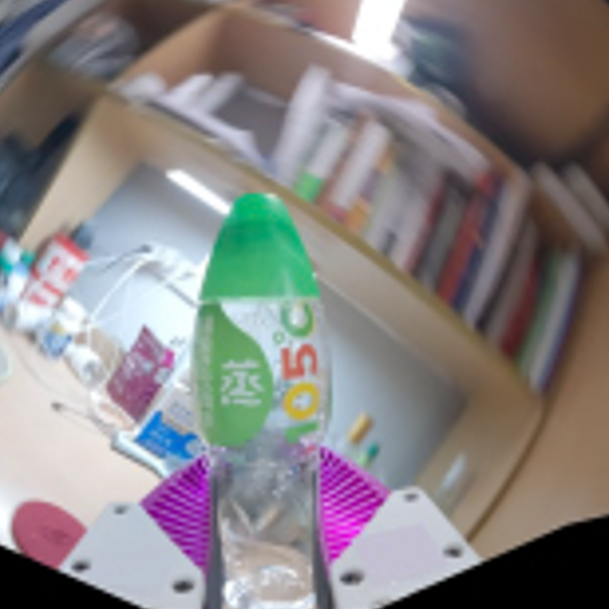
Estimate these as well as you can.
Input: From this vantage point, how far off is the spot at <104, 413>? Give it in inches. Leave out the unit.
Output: 19.1
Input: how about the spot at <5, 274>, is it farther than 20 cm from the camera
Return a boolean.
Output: True
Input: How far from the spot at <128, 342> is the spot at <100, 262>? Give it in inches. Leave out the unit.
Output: 7.9
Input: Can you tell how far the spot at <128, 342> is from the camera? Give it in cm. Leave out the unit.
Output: 73.7
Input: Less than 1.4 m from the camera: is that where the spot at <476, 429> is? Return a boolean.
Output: True
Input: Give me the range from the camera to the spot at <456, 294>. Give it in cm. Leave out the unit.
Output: 50.0
